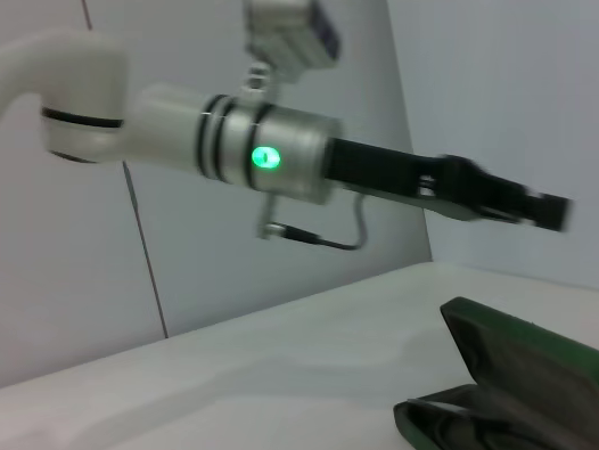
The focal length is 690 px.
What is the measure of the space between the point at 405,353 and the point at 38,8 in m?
0.50

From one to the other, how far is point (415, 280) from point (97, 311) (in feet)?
1.26

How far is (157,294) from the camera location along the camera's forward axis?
820 mm

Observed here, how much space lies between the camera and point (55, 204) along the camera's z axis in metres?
0.76

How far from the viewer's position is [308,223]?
893mm

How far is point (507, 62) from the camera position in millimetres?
689

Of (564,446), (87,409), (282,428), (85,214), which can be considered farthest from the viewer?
(85,214)

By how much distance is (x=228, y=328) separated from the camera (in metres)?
0.81

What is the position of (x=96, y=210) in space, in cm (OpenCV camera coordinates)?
(-22.9, -1.7, 77.8)

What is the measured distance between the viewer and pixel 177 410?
23.08 inches

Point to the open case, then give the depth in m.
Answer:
(563,383), 0.365 m

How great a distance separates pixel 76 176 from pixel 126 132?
0.36m

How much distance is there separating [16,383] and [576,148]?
62.5 cm

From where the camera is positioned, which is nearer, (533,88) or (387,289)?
(533,88)

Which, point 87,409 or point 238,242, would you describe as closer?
point 87,409

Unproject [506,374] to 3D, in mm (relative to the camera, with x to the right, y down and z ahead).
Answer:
(126, 91, 423)

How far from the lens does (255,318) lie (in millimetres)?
838

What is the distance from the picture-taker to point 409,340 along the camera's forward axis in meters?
0.65
